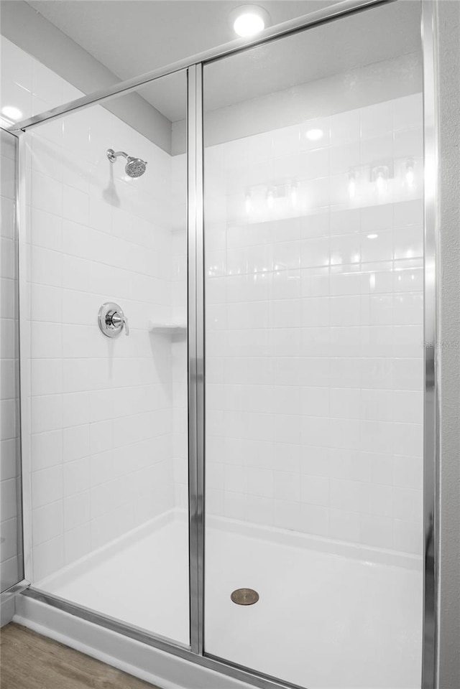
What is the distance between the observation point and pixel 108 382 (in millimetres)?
1882

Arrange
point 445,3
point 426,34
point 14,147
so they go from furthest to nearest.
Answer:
point 14,147
point 426,34
point 445,3

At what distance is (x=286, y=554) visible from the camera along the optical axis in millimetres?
1694

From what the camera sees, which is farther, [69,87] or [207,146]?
[69,87]

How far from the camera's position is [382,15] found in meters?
1.19

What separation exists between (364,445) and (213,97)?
4.51 feet

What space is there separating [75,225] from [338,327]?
1.15 m

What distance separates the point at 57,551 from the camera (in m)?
1.71

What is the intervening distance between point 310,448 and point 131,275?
1.07 m

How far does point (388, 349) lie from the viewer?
1651mm

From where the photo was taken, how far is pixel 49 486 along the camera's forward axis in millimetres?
1694

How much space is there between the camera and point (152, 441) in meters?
1.90

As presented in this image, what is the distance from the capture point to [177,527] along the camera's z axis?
166cm

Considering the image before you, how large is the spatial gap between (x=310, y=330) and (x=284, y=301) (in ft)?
0.52

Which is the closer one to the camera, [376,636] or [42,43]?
[376,636]

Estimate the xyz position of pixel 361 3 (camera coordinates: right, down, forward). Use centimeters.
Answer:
(34, -87, 110)

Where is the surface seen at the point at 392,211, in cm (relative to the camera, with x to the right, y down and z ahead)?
(60, -49, 160)

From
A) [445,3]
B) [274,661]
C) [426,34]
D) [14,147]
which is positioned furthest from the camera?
[14,147]

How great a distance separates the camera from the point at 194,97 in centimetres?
133

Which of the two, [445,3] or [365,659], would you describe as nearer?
[445,3]

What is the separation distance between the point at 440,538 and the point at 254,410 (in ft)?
3.07

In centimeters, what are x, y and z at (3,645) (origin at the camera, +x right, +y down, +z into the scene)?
(-76, 102, 146)

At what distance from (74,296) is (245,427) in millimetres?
872
